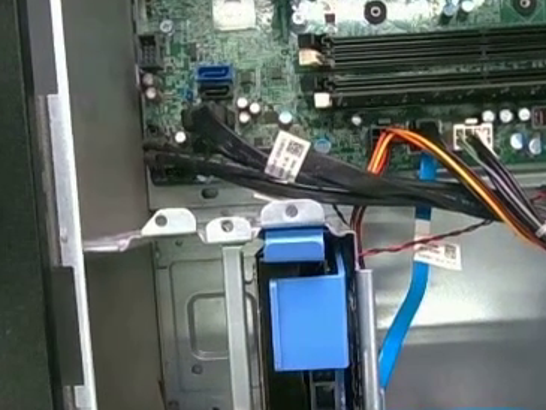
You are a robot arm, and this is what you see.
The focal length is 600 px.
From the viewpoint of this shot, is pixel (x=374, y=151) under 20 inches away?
Yes.

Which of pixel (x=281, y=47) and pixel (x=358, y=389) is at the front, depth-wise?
Pixel (x=358, y=389).

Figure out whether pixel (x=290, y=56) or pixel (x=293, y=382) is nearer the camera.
Pixel (x=293, y=382).

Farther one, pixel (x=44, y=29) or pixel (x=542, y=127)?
Pixel (x=542, y=127).

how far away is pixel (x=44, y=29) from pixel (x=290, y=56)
6.5 inches.

